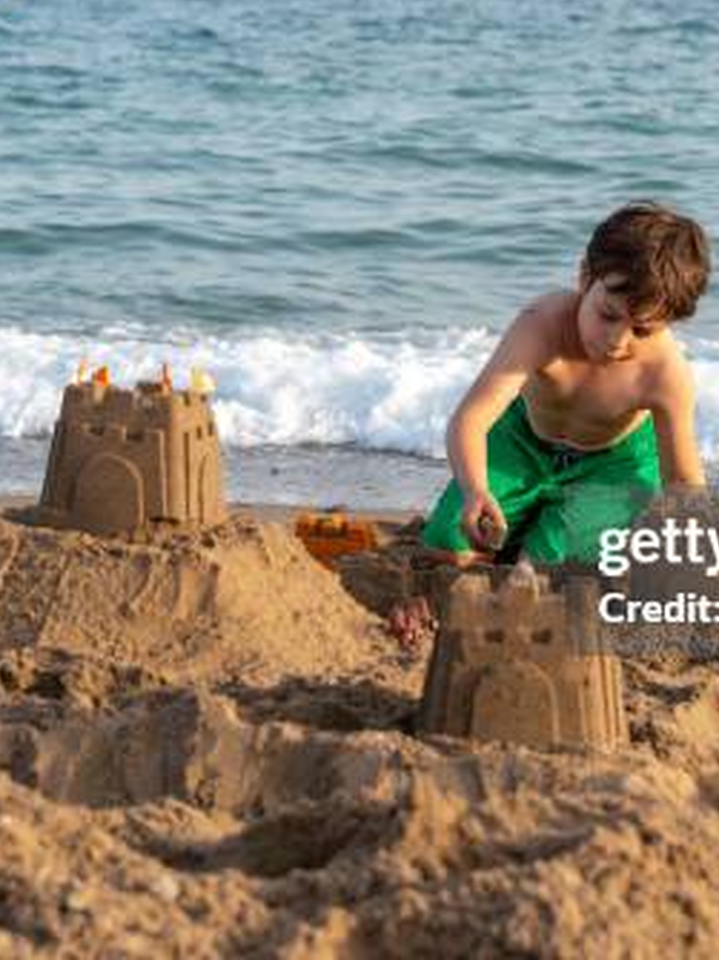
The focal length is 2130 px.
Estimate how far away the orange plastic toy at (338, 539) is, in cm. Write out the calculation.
Edges: (295, 535), (381, 537)
Physical size ≈ 21.9 cm
Apparent size = √((381 − 295)² + (537 − 535)²) = 86 px
Depth = focal length × physical size / apparent size = 2130 × 21.9 / 86 = 542.4 cm
